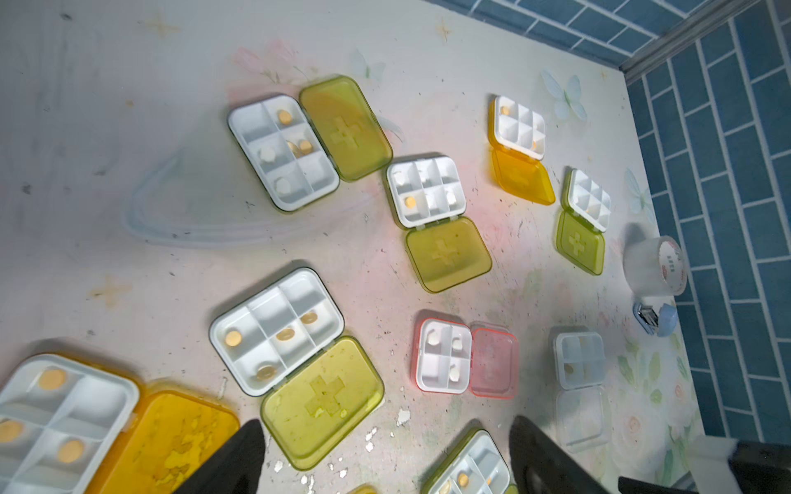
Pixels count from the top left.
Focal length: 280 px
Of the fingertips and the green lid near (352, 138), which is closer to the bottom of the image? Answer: the fingertips
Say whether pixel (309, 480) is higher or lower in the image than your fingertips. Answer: lower
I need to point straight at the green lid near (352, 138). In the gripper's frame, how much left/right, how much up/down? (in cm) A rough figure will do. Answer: left 4, up 7
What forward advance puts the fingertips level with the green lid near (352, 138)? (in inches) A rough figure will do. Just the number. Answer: 10
